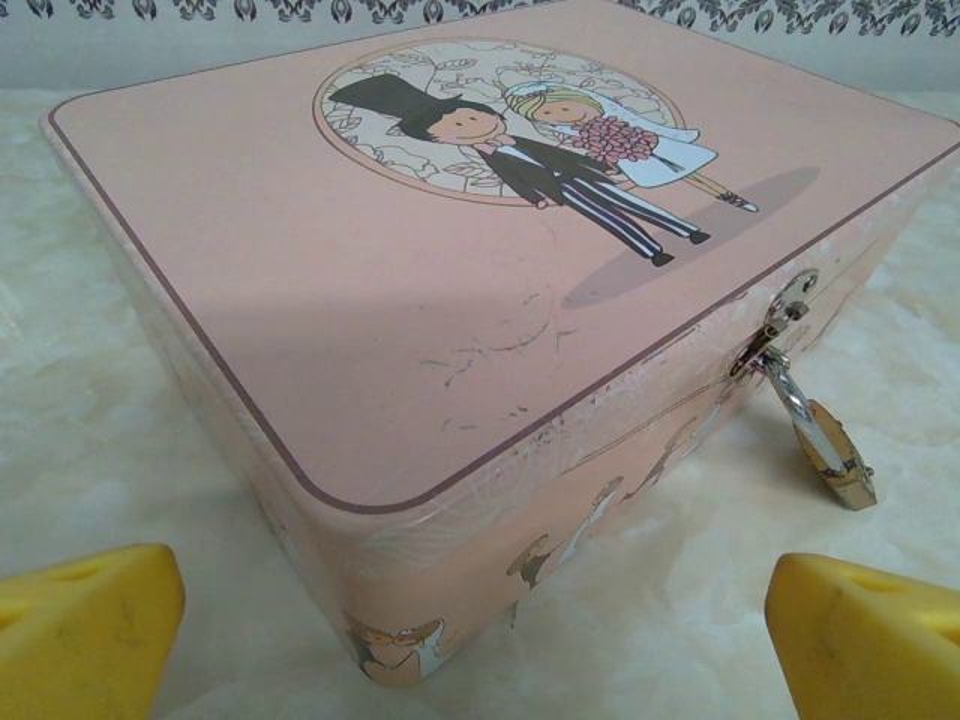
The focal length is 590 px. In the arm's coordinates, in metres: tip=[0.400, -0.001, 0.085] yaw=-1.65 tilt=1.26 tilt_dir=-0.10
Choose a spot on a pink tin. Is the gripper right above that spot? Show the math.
Pink tin: pixel (452, 273)
Spot straight below the gripper: (451, 715)
Offset right in the image ~ -0.006 m
Offset up in the image ~ 0.061 m
Image right, in the arm's axes = (cos(yaw), sin(yaw)) = (cos(-1.65), sin(-1.65)) = (-0.079, -0.997)
Image up, in the arm's axes = (-sin(yaw), cos(yaw)) = (0.997, -0.079)
Move = offset right * image right + offset up * image up = -0.006 * (-0.079, -0.997) + 0.061 * (0.997, -0.079) = (0.061, 0.001) m
Target = tip + move = (0.400, -0.001) + (0.061, 0.001) = (0.461, 0.000) m
Length of the move = sqrt(0.061**2 + 0.001**2) = 0.061 m
Lined up (within 0.02 m)? 0.061 >= 0.02, so no
